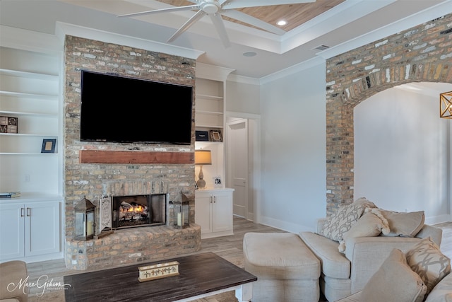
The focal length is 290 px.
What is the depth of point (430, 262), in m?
1.608
